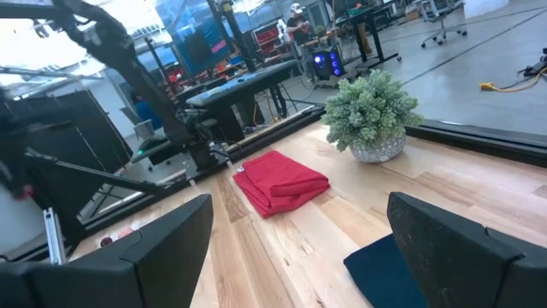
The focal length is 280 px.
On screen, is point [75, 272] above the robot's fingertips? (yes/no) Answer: No.
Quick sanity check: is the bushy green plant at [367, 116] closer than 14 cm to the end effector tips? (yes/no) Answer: No.
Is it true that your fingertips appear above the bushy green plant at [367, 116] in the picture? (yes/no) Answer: No.
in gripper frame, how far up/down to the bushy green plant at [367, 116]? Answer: Down: 3.3 cm.
